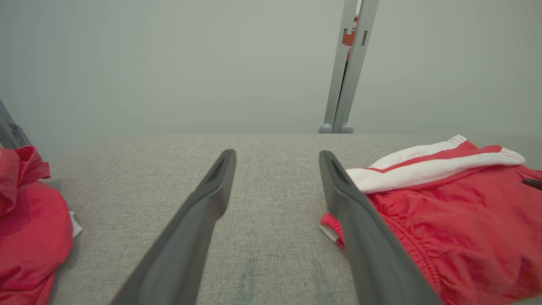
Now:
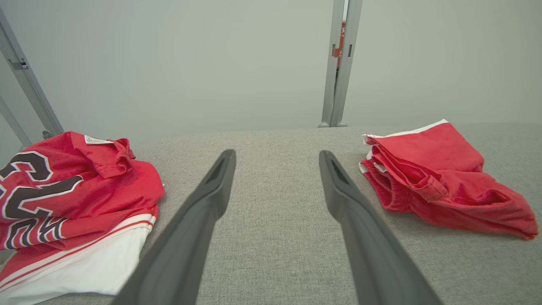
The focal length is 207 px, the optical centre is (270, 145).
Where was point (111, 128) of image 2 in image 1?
[69, 122]
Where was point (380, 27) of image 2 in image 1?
[402, 12]
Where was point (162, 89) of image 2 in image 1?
[130, 76]
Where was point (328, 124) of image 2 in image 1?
[331, 126]
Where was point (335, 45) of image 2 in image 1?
[347, 31]
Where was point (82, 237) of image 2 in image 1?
out of view
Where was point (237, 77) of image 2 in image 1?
[224, 65]
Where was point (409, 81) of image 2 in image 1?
[429, 81]
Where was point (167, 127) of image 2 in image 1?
[138, 123]
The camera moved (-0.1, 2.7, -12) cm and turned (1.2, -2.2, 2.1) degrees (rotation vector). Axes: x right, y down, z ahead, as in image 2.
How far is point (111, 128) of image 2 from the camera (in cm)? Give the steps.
In image 1: (69, 122)
Lens distortion: too large to triangulate
Depth ≈ 74.2 cm
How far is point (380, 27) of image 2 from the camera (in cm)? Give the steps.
In image 1: (402, 12)
Lens distortion: small
Without the rotation = (402, 12) rotated by (-1.2, 2.2, -2.1) degrees = (407, 10)
Parallax in x = 407 - 380 = 27 px
Pixels from centre = 407 - 270 = 137 px
Depth = (focal length * move right - pixels from centre * move ahead) / parallax = (207 * (-0.1) - 137 * (-12)) / 27 = (-20.7 - (-1644)) / 27 = 1623.3 / 27 = 60.1 cm
